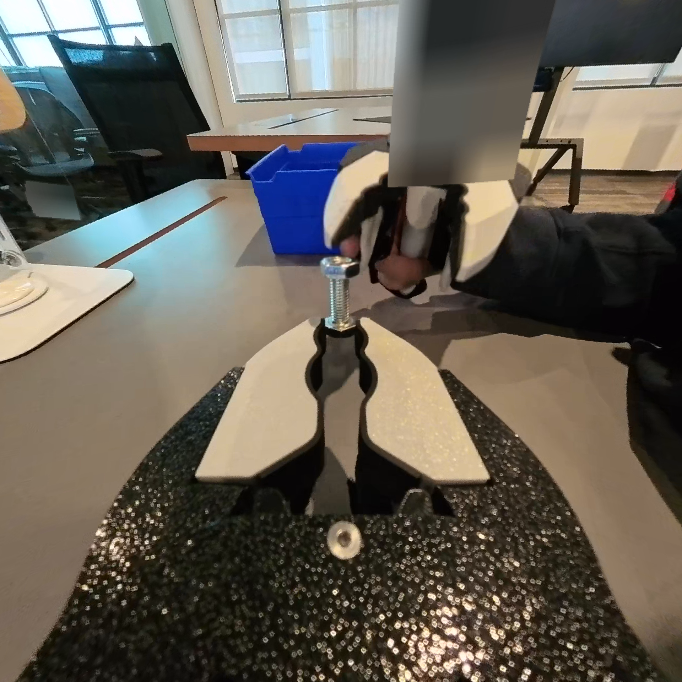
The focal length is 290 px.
**Which of these two is further from the camera: the silver bolt located at [339, 291], the blue bin located at [295, 206]?**
the blue bin

**Using depth, how far is the blue bin located at [295, 206] from the silver bolt located at [339, 291], in meters?**
approx. 0.274 meters

**How far from the camera would you say pixel [566, 241] is, in meters?**
approx. 0.225 meters

**How far apart are pixel [465, 437] and the grey table located at [147, 332] in real space, point to point, in meters?**
approx. 0.300 meters

